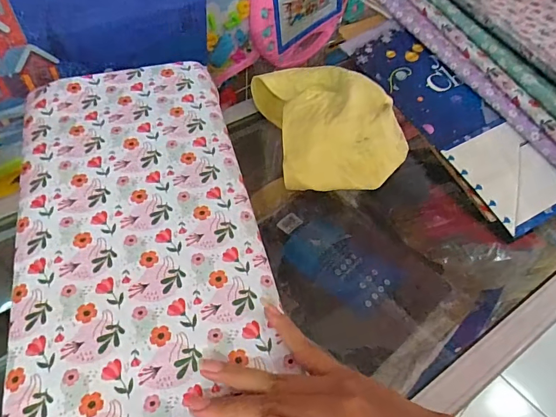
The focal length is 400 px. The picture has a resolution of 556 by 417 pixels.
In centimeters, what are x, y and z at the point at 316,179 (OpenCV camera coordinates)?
(4.0, -3.0, 40.9)

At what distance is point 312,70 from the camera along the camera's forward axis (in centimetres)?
46.3

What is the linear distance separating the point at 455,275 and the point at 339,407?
35.7 cm

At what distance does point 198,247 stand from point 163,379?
94 millimetres

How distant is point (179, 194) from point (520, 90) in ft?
1.28

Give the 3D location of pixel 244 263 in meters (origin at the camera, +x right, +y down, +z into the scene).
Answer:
(-0.025, 0.041, 0.298)

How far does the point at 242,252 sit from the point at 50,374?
0.475ft

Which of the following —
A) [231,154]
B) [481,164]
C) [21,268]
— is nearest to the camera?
[21,268]

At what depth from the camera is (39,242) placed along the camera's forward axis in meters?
0.30

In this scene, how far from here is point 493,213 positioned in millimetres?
407

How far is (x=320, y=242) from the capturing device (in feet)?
1.75

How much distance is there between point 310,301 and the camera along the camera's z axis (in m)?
0.50

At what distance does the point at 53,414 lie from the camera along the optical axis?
0.772 ft

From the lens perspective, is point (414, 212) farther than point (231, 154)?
Yes

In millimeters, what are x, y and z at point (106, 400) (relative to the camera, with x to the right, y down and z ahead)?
(-103, 116, 240)

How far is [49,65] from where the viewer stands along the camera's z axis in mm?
406

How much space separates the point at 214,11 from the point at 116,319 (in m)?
0.58

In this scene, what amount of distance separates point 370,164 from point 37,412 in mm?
342

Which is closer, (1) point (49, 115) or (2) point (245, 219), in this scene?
(2) point (245, 219)

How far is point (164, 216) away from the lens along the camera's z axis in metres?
0.31

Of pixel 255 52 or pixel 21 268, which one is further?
pixel 255 52

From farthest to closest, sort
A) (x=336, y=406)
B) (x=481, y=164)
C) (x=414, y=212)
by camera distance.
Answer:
1. (x=414, y=212)
2. (x=481, y=164)
3. (x=336, y=406)

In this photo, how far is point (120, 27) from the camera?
1.404 ft
